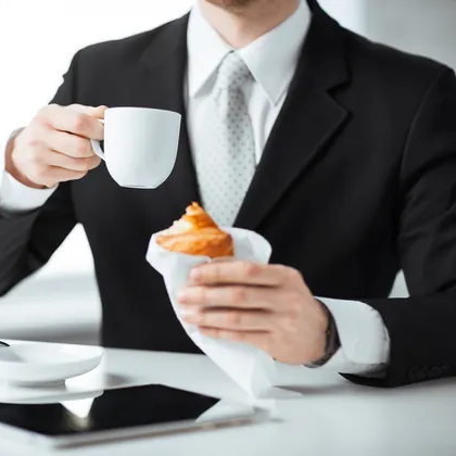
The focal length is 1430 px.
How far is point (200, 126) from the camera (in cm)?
192.3
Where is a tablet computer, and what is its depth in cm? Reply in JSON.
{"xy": [110, 415], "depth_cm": 129.9}
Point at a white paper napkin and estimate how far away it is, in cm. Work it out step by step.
Position in the image: (220, 350)
Edge pixels: (155, 235), (260, 397)
Span in pixels = √((260 − 155)² + (397 − 235)²) = 193 px
Actual span ≈ 19.7 cm
Depth = focal length × actual span / span in pixels = 1430 × 19.7 / 193 = 146.0 cm
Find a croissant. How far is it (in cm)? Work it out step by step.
Position in the image: (197, 236)
Edge pixels: (160, 232), (231, 242)
Span in pixels = √((231 − 160)² + (242 − 232)²) = 72 px
Actual span ≈ 7.3 cm
Depth = focal length × actual span / span in pixels = 1430 × 7.3 / 72 = 145.0 cm
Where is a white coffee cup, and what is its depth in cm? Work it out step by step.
Position in the image: (139, 146)
Edge pixels: (123, 186), (153, 109)
Span in pixels = √((153 − 123)² + (186 − 109)²) = 83 px
Actual span ≈ 8.6 cm
Depth = focal length × actual span / span in pixels = 1430 × 8.6 / 83 = 148.2 cm
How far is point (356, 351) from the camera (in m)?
1.50
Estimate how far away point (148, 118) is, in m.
1.47
